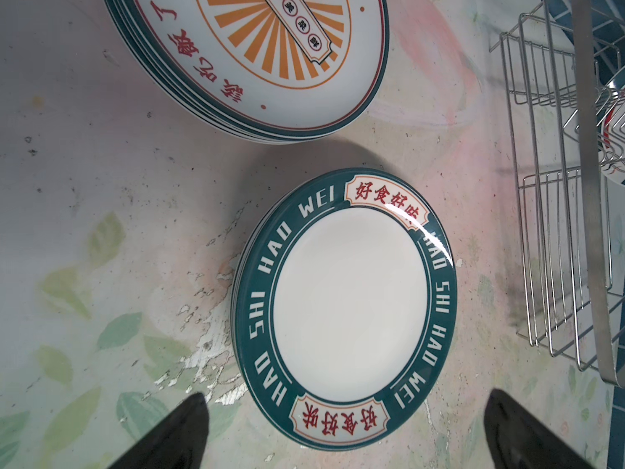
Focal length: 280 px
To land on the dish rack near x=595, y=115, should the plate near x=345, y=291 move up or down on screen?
up
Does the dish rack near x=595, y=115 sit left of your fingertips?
No
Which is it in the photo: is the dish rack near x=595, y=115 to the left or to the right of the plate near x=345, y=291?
right
